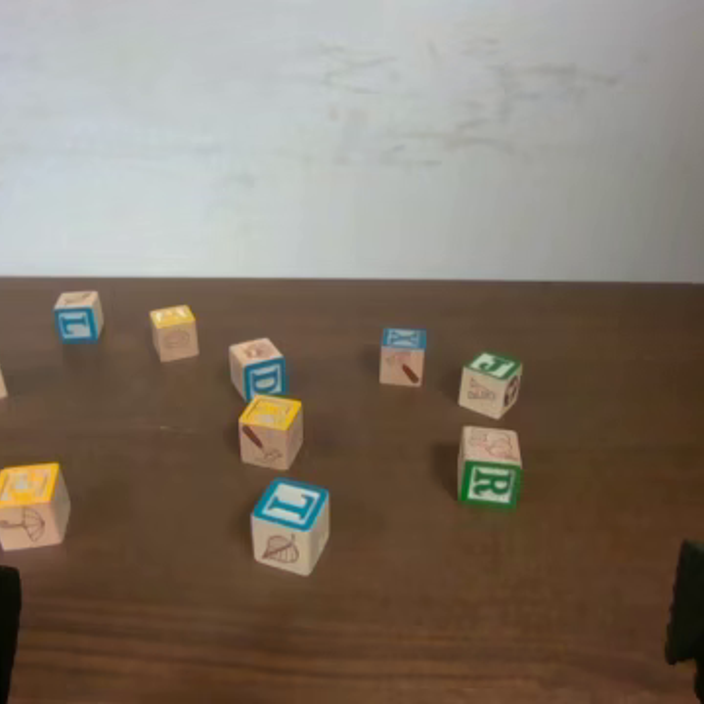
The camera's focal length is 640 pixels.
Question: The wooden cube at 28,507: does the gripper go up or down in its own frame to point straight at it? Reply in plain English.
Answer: To aim directly at the wooden cube at 28,507, the end effector must shift, in its own frame, down.

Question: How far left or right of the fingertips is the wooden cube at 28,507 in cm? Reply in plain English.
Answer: To be in line with the wooden cube at 28,507, the fingertips should slide 14.2 cm to the left.

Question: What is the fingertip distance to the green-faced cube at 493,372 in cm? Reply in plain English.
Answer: The green-faced cube at 493,372 lies roughly 35.1 cm from the fingertips.

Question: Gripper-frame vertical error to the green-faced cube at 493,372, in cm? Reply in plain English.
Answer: For the arm to point straight at the green-faced cube at 493,372, its up/down shift in the gripper frame is 11.8 cm down.

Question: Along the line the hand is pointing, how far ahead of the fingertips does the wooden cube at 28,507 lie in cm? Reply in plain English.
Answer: To be level with the wooden cube at 28,507, the gripper must still advance 18.1 cm.

